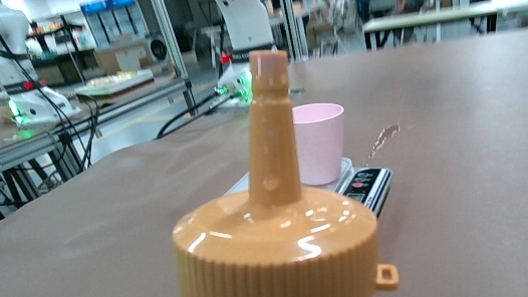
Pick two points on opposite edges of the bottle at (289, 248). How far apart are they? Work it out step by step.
Physical size ~ 4.5 cm
Edge pixels: (178, 275), (377, 228)
Size in pixels = sqrt((377 - 178)**2 + (275 - 228)**2) = 204 px
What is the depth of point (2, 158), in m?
1.203
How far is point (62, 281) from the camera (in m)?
0.449
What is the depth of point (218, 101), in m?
1.053
